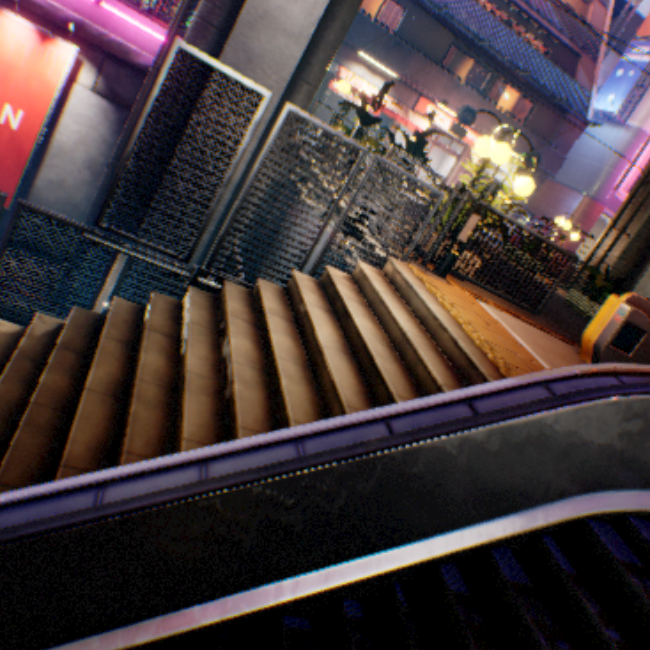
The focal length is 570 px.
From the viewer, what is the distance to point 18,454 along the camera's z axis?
15.7ft

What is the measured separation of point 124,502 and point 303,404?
6.80 feet

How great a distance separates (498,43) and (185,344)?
25503 millimetres

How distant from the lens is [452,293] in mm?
7472

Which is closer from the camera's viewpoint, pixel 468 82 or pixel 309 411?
pixel 309 411

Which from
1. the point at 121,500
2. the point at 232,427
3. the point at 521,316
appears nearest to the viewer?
the point at 121,500

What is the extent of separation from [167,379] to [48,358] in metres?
1.62

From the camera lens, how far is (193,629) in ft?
11.7

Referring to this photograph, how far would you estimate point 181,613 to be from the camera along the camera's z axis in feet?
11.7

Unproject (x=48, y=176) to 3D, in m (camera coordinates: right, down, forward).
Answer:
(-7.10, -3.92, 15.47)

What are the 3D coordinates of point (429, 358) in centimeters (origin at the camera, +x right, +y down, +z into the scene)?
(101, 31, 534)

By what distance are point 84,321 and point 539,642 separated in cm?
572

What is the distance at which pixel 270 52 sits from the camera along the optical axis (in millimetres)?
12460

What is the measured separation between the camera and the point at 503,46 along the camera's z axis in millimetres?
25607

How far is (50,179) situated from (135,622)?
1450cm

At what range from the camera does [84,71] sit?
47.3ft

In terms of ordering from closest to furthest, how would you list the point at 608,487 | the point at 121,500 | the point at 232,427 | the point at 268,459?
the point at 121,500
the point at 268,459
the point at 608,487
the point at 232,427

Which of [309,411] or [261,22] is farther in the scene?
[261,22]

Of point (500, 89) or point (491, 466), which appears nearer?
point (491, 466)

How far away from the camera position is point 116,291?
7398 mm

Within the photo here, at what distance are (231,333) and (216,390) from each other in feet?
2.61

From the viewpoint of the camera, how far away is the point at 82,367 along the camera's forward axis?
6132 mm

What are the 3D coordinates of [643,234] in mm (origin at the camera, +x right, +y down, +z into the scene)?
(10227, -2887, 16985)
